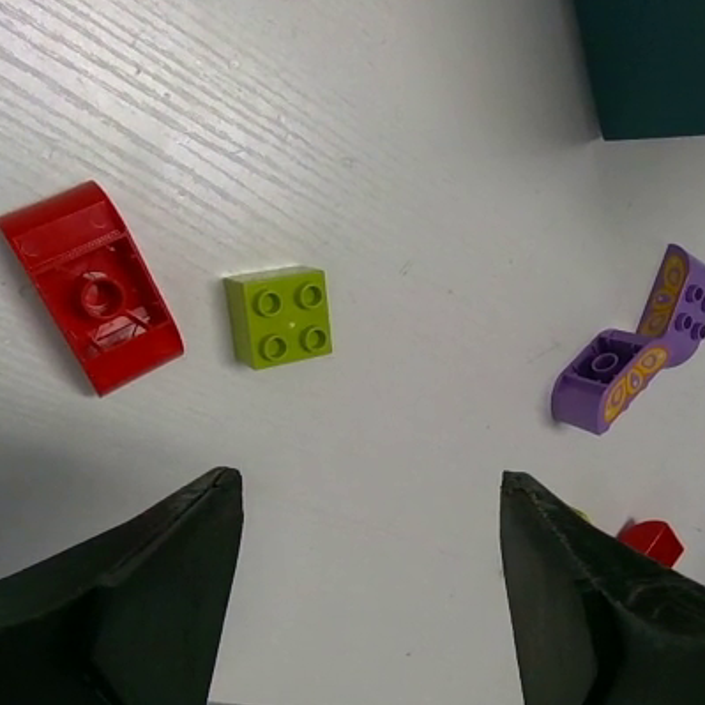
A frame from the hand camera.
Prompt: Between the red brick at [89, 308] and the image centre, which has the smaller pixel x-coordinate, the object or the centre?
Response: the object

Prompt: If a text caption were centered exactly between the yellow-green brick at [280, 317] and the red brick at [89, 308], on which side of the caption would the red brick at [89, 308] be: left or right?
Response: left

